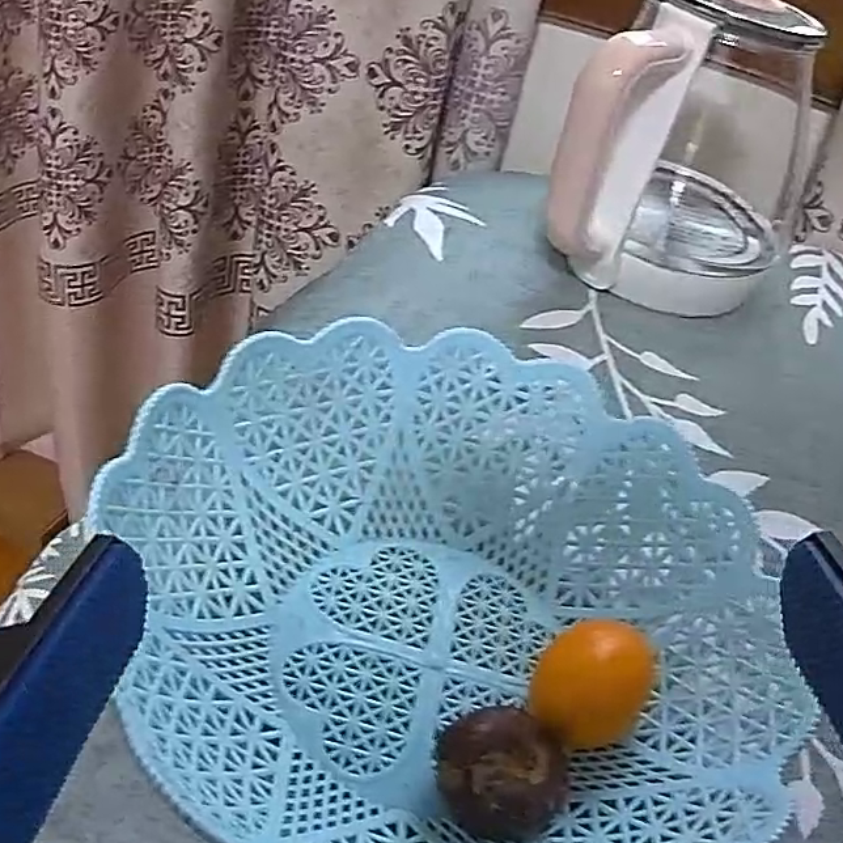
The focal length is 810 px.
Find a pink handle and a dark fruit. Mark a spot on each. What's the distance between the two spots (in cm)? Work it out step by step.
Pink handle: at (606, 85), depth: about 38.6 cm
Dark fruit: at (498, 758), depth: about 19.3 cm
Difference across the image: about 24.2 cm
Depth difference = 38.6 - 19.3 = 19.3 cm
Straight-line distance = sqrt(difference across the image^2 + depth difference^2) = sqrt(24.2^2 + 19.3^2) = 31.0 cm
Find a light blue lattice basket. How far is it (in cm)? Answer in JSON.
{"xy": [367, 528], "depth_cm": 27.9}
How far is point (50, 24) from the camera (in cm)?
65.9
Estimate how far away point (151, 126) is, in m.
0.738
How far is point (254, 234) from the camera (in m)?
0.769
